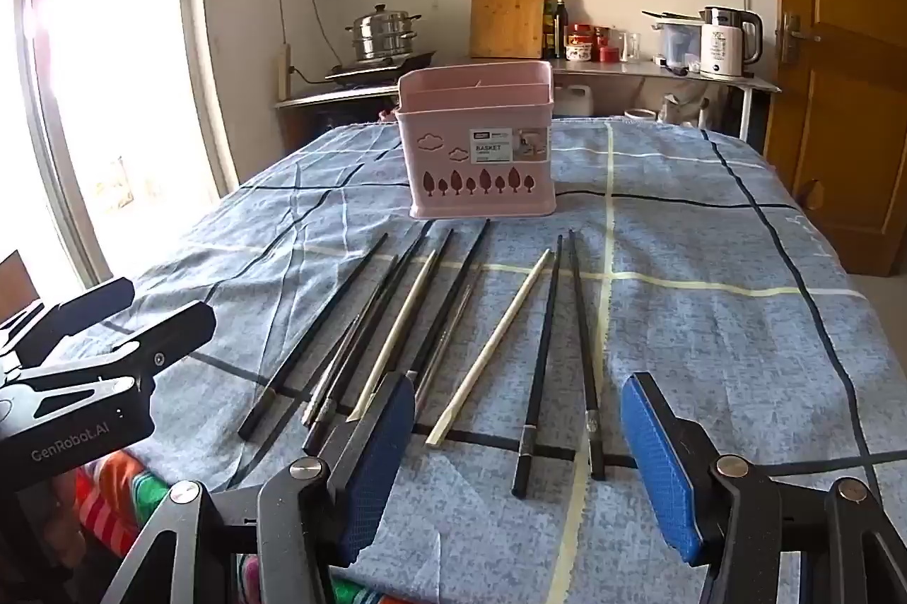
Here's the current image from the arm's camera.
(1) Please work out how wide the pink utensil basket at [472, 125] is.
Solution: about 13.9 cm
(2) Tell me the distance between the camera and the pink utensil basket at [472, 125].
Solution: about 37.9 cm
